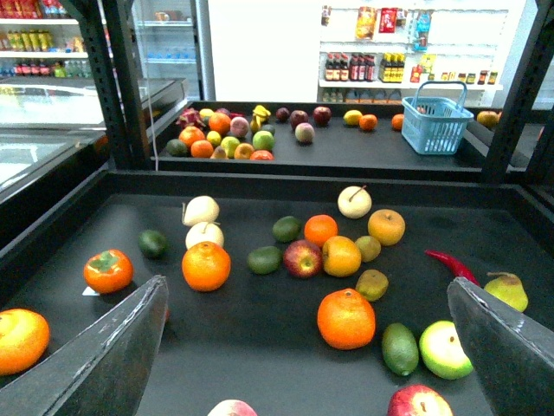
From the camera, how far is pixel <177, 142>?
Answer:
1.27 metres.
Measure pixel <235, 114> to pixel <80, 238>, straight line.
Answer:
1.04 metres.
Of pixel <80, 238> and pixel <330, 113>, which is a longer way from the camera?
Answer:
Pixel <330, 113>.
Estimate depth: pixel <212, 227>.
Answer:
0.77 metres.
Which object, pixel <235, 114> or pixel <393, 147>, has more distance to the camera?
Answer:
Pixel <235, 114>.
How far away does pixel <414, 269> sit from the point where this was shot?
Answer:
0.75 metres.
